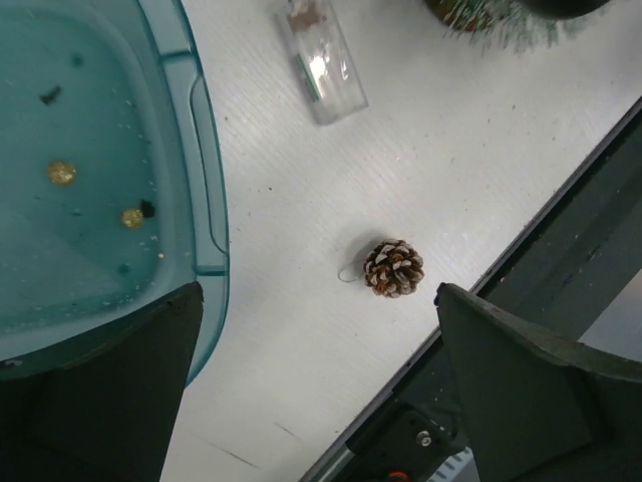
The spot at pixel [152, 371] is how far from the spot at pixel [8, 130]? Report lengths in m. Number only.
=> 0.203
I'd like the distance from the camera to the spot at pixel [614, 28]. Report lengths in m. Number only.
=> 0.331
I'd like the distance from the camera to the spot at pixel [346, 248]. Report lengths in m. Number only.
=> 0.307
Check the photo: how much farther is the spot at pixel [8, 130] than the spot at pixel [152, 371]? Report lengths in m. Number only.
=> 0.115
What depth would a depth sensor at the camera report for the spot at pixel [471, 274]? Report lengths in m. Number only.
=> 0.348
